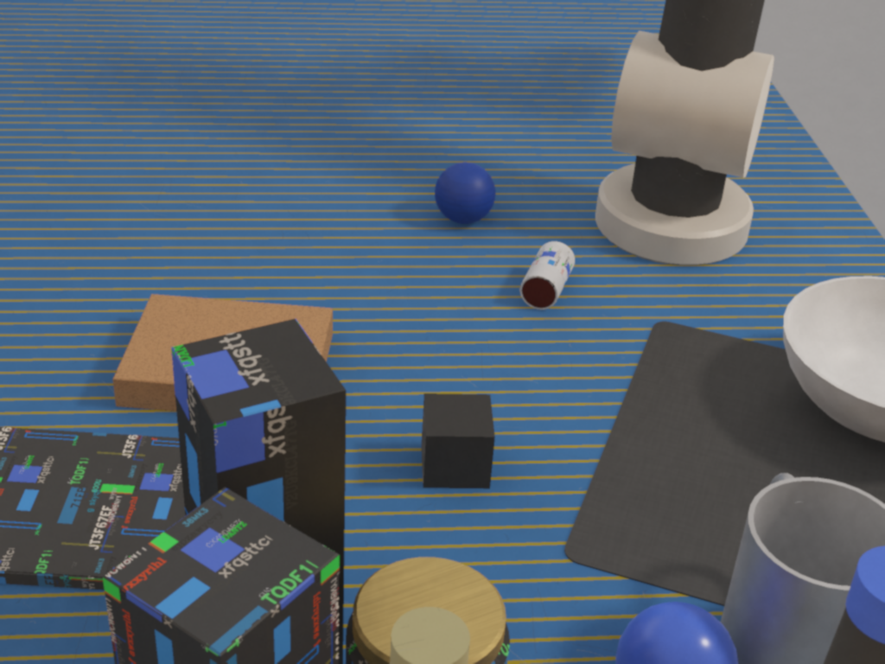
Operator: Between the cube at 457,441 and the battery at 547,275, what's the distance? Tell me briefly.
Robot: That's roughly 24.7 cm.
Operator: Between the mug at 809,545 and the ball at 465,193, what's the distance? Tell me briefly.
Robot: That's roughly 49.8 cm.
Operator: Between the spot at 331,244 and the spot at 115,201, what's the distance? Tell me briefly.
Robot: That's roughly 21.5 cm.
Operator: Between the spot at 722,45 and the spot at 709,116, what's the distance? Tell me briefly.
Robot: That's roughly 6.0 cm.
